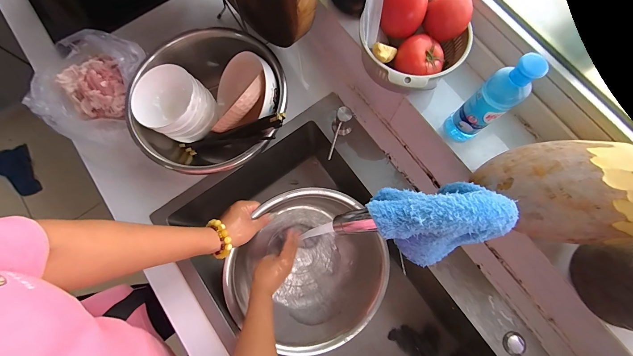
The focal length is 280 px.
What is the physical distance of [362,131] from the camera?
0.730 m

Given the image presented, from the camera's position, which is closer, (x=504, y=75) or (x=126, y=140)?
(x=504, y=75)

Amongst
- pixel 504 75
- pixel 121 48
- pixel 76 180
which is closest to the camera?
pixel 504 75

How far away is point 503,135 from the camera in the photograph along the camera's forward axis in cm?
49.7

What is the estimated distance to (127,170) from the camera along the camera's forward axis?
58.4 centimetres

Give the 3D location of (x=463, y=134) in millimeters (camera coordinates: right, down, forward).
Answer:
(228, -68, 442)

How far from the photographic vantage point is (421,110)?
48.4 cm

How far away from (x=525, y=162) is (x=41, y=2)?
7.431ft

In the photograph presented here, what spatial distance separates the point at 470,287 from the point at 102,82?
0.783m

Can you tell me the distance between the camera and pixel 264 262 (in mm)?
575

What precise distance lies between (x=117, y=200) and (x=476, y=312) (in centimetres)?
74.1

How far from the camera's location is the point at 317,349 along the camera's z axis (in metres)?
0.579

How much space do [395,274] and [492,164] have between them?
0.398m

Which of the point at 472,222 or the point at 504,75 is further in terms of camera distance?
the point at 504,75

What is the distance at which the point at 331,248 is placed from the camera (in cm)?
70.2

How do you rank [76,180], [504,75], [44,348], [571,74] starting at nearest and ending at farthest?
[44,348], [504,75], [571,74], [76,180]

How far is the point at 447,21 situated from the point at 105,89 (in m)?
0.604

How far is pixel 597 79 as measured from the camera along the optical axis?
39.3 centimetres

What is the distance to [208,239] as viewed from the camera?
0.453 metres

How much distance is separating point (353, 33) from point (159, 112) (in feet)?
1.210

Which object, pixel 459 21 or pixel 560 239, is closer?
pixel 560 239

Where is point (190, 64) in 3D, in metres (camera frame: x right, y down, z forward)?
(-0.248, -0.223, 0.561)

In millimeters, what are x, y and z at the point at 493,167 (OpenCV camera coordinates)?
(232, -14, 373)
